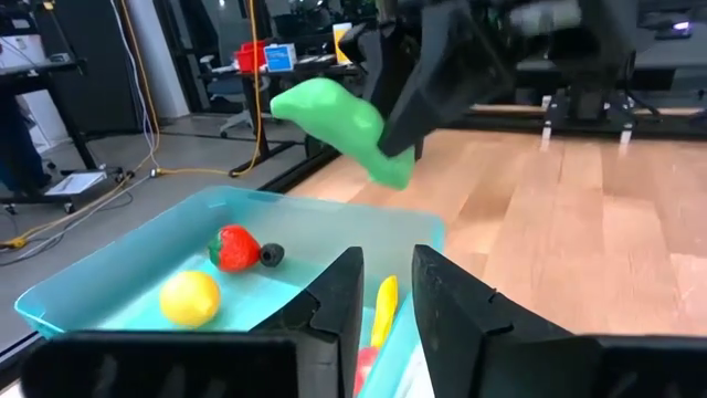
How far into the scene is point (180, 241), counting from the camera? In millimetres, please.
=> 356 mm
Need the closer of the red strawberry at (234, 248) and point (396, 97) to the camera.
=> Point (396, 97)
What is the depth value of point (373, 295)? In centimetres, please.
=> 30.2 cm
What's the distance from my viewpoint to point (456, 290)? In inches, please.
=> 3.0 in
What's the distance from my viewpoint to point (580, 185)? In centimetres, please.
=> 43.8 cm
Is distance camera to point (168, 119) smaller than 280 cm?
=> Nope
